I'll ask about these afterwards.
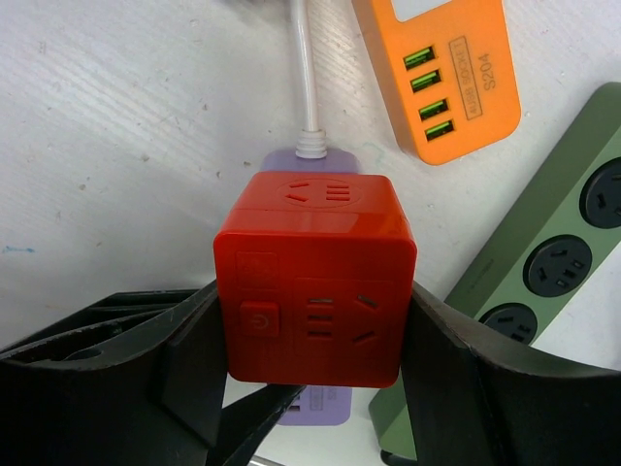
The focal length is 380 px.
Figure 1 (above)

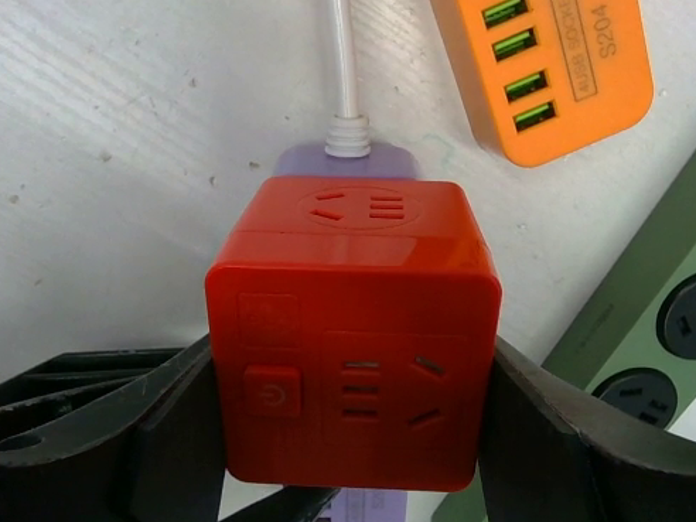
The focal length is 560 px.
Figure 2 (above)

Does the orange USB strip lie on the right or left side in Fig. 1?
right
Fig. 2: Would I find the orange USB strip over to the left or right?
right
